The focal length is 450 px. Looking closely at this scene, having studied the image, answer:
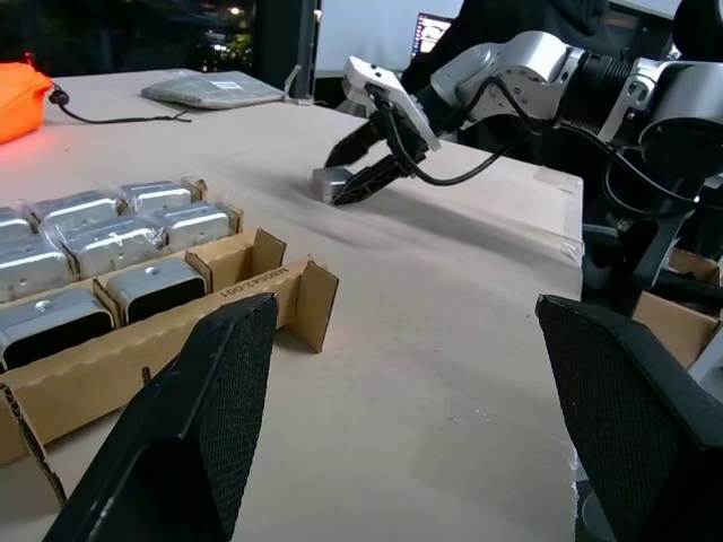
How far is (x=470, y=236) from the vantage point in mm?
435

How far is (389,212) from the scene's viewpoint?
17.78 inches

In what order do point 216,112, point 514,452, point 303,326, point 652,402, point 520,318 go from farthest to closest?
1. point 216,112
2. point 520,318
3. point 303,326
4. point 514,452
5. point 652,402

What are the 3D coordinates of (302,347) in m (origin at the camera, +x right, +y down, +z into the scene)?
(-0.036, 0.045, 0.264)

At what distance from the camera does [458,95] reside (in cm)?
41.1

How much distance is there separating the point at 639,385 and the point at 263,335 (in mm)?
69

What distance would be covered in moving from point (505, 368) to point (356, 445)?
112 mm

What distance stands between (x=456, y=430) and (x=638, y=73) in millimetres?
294

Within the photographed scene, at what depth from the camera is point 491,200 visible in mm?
532

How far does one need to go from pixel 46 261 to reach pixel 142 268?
0.045m

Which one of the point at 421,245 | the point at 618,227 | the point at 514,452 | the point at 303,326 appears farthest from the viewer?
the point at 618,227

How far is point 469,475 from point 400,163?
0.283 meters

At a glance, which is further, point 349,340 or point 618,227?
point 618,227

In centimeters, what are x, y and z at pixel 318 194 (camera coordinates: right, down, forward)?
(-4.6, -7.8, 45.8)

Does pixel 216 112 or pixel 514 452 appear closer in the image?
pixel 514 452

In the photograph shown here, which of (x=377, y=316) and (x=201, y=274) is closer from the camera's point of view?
(x=201, y=274)

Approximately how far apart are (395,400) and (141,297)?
140mm

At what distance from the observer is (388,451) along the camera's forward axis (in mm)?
212

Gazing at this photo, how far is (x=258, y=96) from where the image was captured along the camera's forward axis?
752mm

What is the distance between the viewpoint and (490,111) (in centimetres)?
41.0

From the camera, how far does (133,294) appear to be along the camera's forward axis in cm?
22.1

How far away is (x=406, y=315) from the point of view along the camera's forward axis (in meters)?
0.307

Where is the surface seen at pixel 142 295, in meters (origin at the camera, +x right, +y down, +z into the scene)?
(-0.109, 0.012, 0.222)
